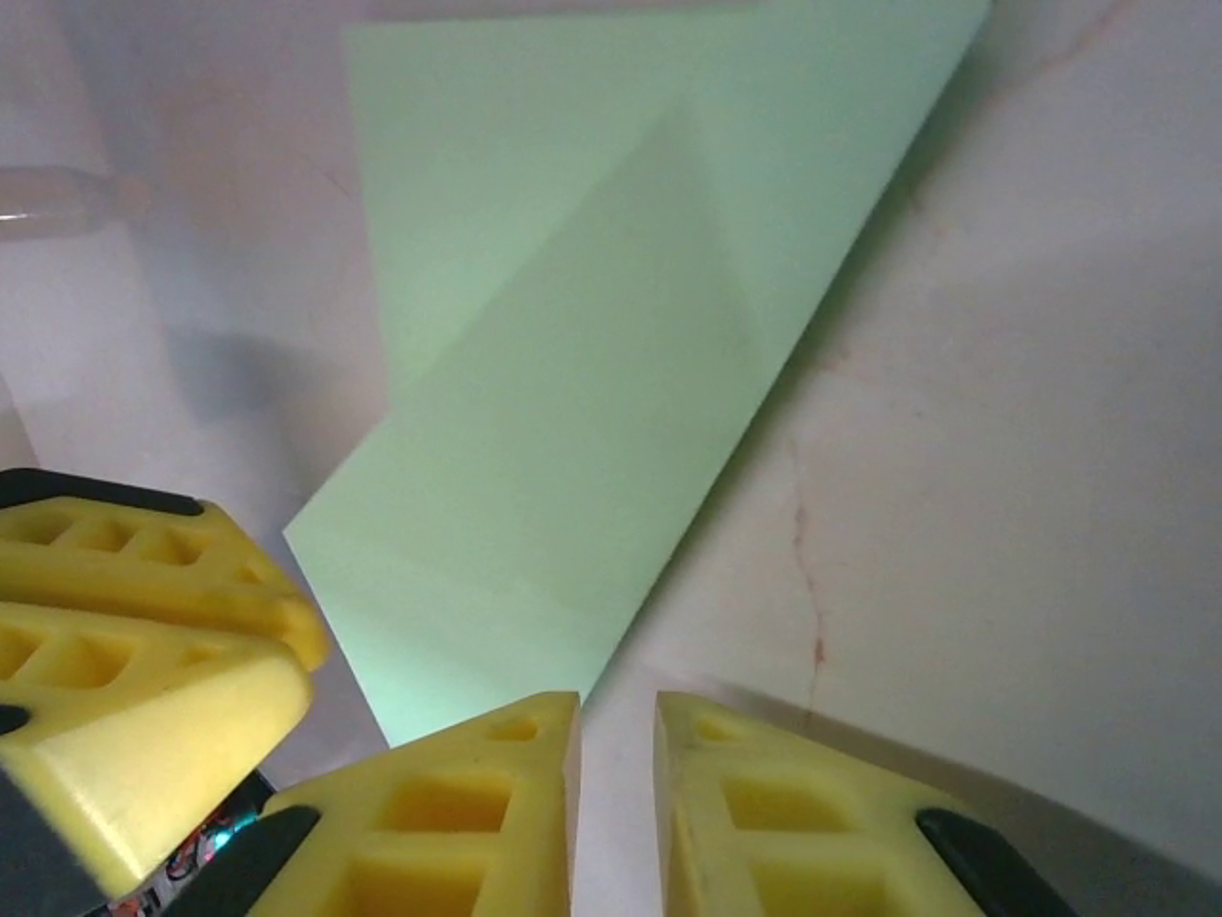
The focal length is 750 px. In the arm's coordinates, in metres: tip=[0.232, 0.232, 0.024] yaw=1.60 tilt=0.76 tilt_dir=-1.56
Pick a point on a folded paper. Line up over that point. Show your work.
Folded paper: at (575, 383)
Going straight down, the gripper lands at: (690, 669)
Gap right in the image ≈ -0.020 m
Gap up in the image ≈ 0.037 m
Image right, in the arm's axes = (cos(yaw), sin(yaw)) = (cos(1.60), sin(1.60)) = (-0.029, 1.000)
Image up, in the arm's axes = (-sin(yaw), cos(yaw)) = (-1.000, -0.029)
Move = gap right × image right + gap up × image up = -0.020 × (-0.029, 1.000) + 0.037 × (-1.000, -0.029) = (-0.036, -0.021) m
New position = tip + move = (0.232, 0.232) + (-0.036, -0.021) = (0.196, 0.211) m
Distance to move = √((-0.036)² + (-0.021)²) = 0.042 m
Lined up to begin with (within 0.02 m)? 0.042 ≥ 0.02, so no
